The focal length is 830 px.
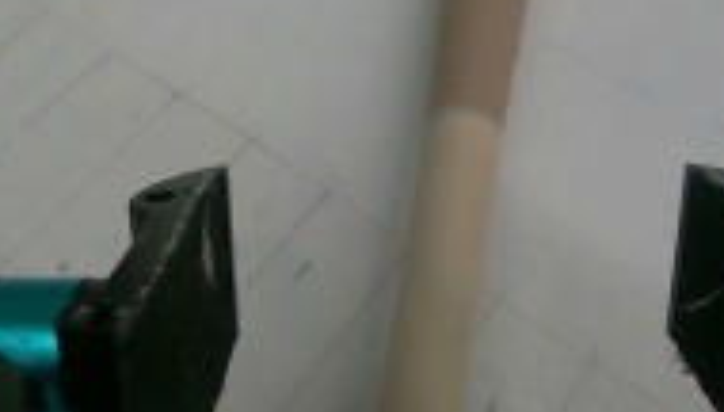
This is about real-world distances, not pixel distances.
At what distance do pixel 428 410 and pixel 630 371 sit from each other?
0.039m

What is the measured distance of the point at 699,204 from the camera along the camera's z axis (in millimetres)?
95

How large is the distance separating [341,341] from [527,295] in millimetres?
36

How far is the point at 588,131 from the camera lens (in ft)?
0.561

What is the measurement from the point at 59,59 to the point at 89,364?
126 millimetres

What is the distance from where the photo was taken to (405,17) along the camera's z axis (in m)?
0.184

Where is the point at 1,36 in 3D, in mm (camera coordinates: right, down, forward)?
(-78, -37, 179)

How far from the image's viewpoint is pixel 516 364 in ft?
0.484

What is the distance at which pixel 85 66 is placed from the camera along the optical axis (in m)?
0.175

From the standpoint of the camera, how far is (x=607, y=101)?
0.175 metres

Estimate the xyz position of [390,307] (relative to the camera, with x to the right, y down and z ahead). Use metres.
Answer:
(0.005, 0.018, 0.152)

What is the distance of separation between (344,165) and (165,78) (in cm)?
4.3

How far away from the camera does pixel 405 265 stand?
15.1 cm

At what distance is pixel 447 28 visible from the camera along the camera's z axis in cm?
17.3

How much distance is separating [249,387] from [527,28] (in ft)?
0.323

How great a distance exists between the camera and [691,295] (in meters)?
0.096

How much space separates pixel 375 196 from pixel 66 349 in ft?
0.328

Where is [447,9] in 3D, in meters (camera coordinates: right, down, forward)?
(0.018, -0.042, 0.177)
